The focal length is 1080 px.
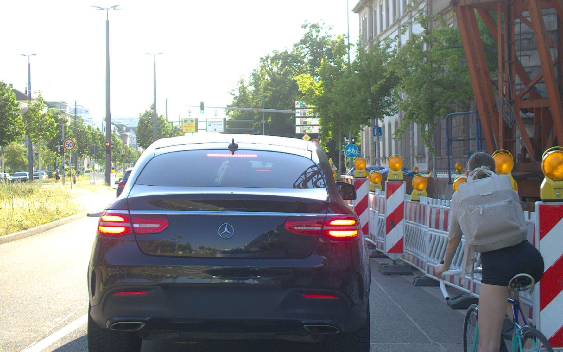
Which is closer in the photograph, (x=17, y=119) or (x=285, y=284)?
(x=285, y=284)

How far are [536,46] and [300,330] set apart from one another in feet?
38.6

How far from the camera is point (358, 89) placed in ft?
141

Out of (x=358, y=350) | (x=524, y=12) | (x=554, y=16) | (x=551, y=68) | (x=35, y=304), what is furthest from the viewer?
(x=554, y=16)

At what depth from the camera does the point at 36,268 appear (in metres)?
15.3

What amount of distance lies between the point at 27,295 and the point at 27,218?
12.2 metres

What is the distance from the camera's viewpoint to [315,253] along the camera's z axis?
7.01m

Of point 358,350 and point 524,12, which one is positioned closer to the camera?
point 358,350

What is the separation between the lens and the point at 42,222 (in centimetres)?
2458

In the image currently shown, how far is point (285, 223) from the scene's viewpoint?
702cm

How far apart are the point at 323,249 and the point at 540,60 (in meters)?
11.4

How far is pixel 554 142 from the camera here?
51.7 ft

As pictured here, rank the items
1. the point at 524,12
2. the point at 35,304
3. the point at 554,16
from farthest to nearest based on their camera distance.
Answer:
the point at 554,16, the point at 524,12, the point at 35,304

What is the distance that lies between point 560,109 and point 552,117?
0.74 m

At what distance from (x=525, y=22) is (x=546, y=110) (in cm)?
132

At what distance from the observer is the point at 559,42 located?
679 inches

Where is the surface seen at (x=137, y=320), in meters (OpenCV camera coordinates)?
(-0.93, 0.93, 7.01)

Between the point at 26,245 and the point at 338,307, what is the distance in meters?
13.7

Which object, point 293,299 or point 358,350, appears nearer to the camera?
point 293,299

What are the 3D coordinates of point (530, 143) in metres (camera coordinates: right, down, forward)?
(3.88, -0.50, 16.86)

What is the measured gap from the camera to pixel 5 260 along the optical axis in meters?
16.5

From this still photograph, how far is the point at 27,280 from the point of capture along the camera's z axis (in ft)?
45.1

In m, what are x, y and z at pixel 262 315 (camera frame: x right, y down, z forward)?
(-0.12, 0.88, 6.92)
